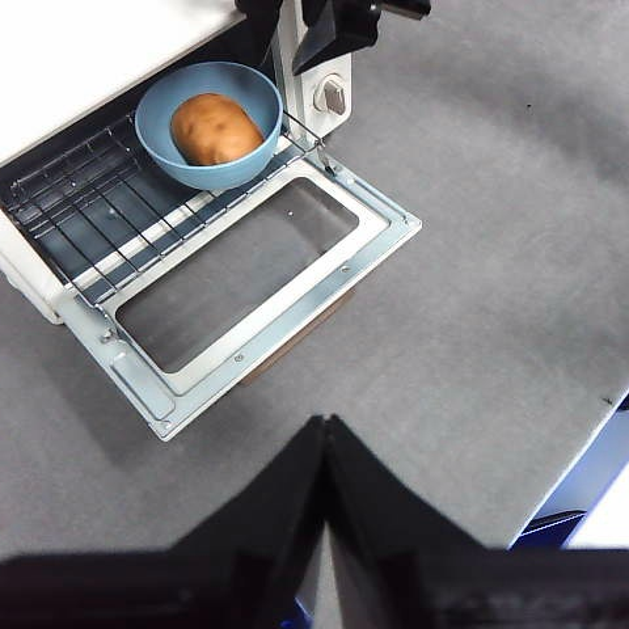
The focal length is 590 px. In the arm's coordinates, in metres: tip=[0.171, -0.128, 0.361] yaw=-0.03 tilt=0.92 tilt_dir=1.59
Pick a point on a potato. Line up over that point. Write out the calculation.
Potato: at (214, 131)
Going straight down, the gripper lands at: (364, 625)
Offset right in the picture ~ -0.104 m
Offset up in the picture ~ 0.344 m
Picture right, in the arm's axes = (cos(yaw), sin(yaw)) = (cos(-0.03), sin(-0.03)) = (1.000, -0.030)
Picture up, in the arm's axes = (-sin(yaw), cos(yaw)) = (0.030, 1.000)
Move = offset right * picture right + offset up * picture up = -0.104 * (1.000, -0.030) + 0.344 * (0.030, 1.000) = (-0.094, 0.347) m
Goal = tip + move = (0.171, -0.128) + (-0.094, 0.347) = (0.077, 0.219) m
Length of the move = sqrt((-0.094)**2 + 0.347**2) = 0.360 m
Lined up before the move (within 0.02 m)? 0.360 >= 0.02, so no
